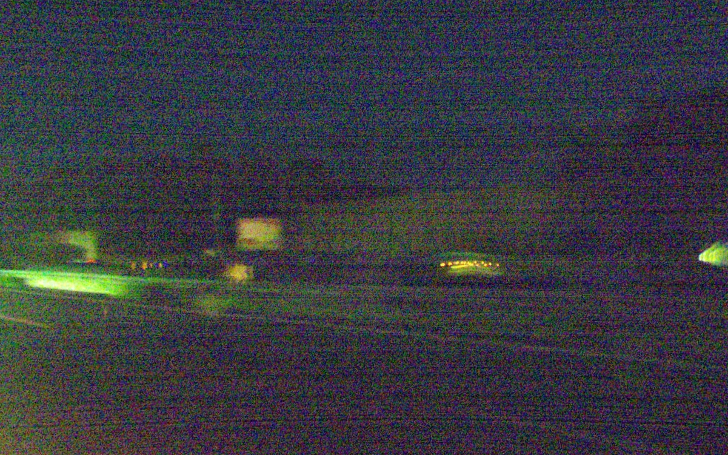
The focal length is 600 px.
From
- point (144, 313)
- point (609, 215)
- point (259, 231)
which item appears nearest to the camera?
point (144, 313)

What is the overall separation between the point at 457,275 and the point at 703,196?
22314 millimetres

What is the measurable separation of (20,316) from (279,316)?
25.1ft

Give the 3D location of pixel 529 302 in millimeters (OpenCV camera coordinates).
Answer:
(3271, 1437, 11697)

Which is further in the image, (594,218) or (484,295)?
(594,218)

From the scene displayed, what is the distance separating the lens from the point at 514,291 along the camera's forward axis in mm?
12863

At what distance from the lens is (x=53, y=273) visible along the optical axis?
1181 inches

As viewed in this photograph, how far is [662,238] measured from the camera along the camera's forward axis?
33.4 m

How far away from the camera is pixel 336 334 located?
1239 cm

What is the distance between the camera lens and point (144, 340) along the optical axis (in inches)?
468

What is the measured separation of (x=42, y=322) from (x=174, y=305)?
5288 millimetres

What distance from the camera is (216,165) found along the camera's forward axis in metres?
74.5

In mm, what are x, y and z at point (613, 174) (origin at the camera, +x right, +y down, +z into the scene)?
(14997, -3094, 35465)

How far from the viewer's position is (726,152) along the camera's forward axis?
93.7 ft

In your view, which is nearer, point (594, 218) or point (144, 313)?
point (144, 313)

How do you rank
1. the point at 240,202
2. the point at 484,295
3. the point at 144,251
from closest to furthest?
the point at 484,295 < the point at 240,202 < the point at 144,251

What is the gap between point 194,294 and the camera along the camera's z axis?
20407mm

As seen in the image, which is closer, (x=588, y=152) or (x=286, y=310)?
(x=286, y=310)

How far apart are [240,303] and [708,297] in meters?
12.8

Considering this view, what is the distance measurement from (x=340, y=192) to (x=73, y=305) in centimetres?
4211

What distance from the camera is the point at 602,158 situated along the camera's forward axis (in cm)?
4035

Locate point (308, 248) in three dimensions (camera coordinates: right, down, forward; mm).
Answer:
(-5149, 1962, 57300)

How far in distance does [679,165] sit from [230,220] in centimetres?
4759
